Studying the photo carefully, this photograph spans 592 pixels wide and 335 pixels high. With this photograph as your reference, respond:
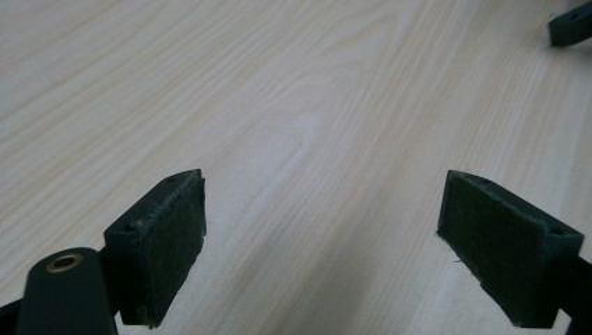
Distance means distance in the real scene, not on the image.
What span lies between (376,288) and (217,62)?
155mm

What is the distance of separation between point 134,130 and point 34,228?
0.063 metres

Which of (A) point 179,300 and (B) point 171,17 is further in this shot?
(B) point 171,17

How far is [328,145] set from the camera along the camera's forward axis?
16.0 centimetres

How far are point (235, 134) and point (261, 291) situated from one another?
80 mm

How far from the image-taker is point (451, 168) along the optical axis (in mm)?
155

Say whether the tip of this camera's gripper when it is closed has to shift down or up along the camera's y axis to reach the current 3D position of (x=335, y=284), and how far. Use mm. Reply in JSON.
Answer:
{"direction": "down", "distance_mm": 42}

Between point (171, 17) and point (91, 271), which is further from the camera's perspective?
point (171, 17)

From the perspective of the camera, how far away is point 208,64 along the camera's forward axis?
7.33 inches

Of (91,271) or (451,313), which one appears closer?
(91,271)

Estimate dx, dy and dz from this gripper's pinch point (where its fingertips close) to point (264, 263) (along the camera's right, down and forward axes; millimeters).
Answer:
(-23, 34, 18)

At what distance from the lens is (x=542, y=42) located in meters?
0.203

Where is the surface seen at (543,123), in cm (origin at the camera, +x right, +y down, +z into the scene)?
(14.1, -2.5, 17.1)

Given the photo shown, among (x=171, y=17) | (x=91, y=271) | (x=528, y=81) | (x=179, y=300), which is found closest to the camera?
(x=91, y=271)

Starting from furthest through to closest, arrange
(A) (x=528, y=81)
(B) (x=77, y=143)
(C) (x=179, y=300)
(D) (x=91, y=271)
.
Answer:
(A) (x=528, y=81), (B) (x=77, y=143), (C) (x=179, y=300), (D) (x=91, y=271)

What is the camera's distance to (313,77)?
0.600ft

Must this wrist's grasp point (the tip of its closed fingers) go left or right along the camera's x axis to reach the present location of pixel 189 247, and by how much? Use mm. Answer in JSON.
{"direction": "left", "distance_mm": 40}

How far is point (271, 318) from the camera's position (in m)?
0.121

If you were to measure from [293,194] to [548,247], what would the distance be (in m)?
0.099

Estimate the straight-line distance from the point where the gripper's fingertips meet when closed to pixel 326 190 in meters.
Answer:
0.035

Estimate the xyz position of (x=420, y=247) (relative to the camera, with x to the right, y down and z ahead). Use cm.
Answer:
(5.6, 3.6, 13.6)

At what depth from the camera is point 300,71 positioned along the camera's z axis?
0.606ft

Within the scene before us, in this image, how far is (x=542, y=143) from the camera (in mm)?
164

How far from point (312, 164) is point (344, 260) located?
50mm

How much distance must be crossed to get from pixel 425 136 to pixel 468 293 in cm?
8.0

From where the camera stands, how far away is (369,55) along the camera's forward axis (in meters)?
0.193

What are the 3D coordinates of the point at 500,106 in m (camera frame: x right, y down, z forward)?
(0.119, -0.036, 0.175)
